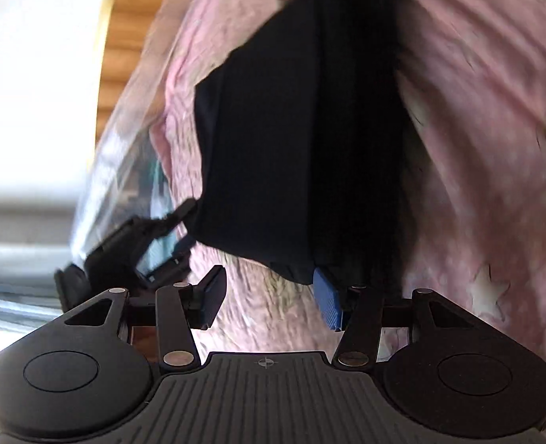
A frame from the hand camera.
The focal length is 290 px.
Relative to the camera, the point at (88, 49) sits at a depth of 48.3cm.
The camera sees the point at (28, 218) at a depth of 83.0cm.
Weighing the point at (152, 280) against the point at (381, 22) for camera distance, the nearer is the point at (381, 22).
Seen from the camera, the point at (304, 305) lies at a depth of 26.7cm.
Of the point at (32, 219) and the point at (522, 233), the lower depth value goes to the point at (522, 233).
